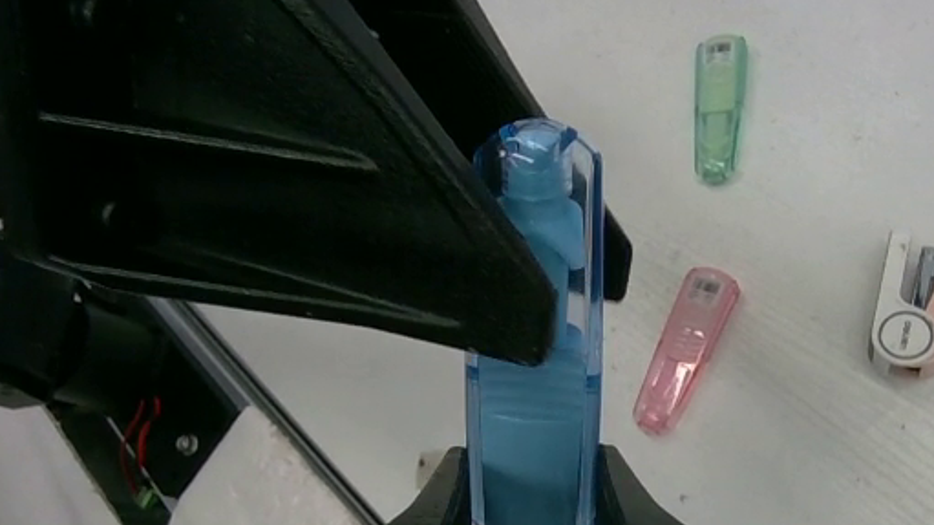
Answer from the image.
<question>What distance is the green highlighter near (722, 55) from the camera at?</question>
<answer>The depth is 382 millimeters.</answer>
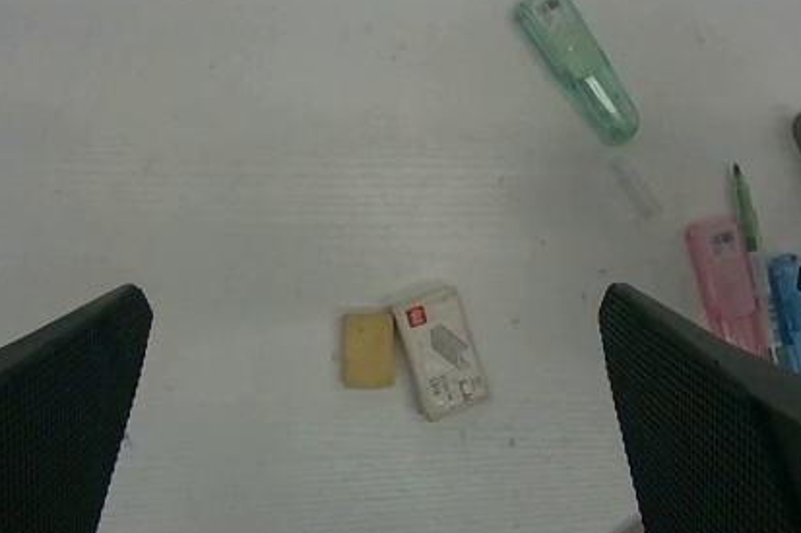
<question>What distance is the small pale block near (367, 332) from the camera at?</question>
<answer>The depth is 335 millimeters.</answer>
